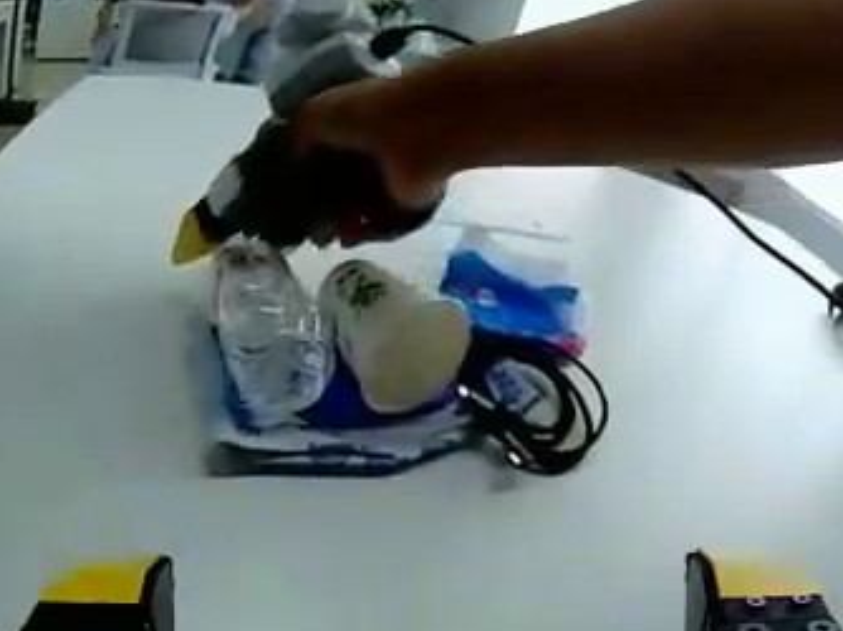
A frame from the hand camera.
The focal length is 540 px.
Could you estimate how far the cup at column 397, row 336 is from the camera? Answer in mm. 279 millimeters
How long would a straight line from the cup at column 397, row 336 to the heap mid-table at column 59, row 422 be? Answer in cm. 19.1 centimeters
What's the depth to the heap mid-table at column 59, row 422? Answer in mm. 238 millimeters
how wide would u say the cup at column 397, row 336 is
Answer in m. 0.088 meters
